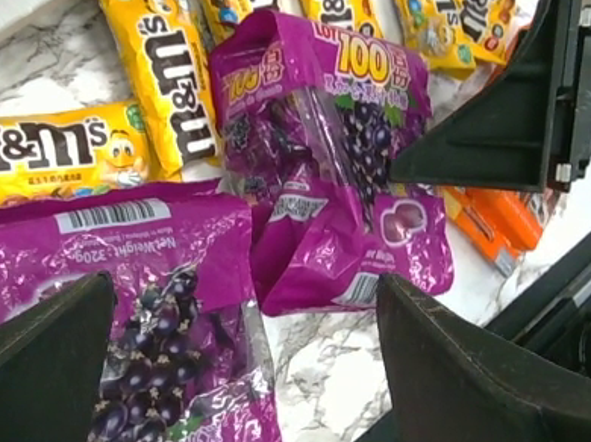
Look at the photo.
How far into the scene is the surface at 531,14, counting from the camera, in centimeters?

52.7 cm.

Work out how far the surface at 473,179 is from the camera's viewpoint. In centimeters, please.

32.5 cm.

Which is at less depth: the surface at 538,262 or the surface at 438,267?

The surface at 438,267.

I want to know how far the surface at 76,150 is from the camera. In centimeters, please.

28.6 cm.

